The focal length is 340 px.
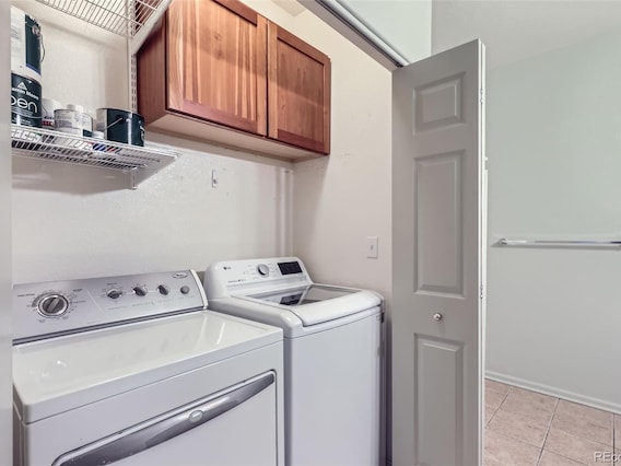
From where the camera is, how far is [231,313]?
1.43 metres

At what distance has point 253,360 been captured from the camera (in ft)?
3.45

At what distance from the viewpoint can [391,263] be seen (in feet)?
5.20

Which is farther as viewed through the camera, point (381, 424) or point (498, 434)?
point (498, 434)

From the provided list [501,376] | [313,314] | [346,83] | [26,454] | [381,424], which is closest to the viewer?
[26,454]

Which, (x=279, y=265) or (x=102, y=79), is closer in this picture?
(x=102, y=79)

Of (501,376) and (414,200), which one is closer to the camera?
(414,200)

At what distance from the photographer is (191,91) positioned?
54.4 inches

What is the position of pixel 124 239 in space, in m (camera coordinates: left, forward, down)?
(0.80, 1.48, 0.03)

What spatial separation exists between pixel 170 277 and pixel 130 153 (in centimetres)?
52

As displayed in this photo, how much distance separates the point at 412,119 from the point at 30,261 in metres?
1.58

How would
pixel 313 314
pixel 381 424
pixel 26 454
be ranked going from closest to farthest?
pixel 26 454 < pixel 313 314 < pixel 381 424

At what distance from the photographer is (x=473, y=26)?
211 centimetres

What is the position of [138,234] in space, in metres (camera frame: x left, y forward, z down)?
(0.76, 1.52, 0.01)

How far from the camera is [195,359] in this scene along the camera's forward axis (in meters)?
0.92

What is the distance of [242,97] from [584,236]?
2.34 meters

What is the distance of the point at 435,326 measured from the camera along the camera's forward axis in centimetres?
139

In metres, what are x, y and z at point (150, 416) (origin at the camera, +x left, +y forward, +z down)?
(0.38, 0.82, 0.44)

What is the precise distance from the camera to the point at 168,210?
162 centimetres

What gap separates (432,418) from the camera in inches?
56.3

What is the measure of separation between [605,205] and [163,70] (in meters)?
2.67

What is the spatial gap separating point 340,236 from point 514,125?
1.72 meters

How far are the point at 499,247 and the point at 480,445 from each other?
1.72 metres
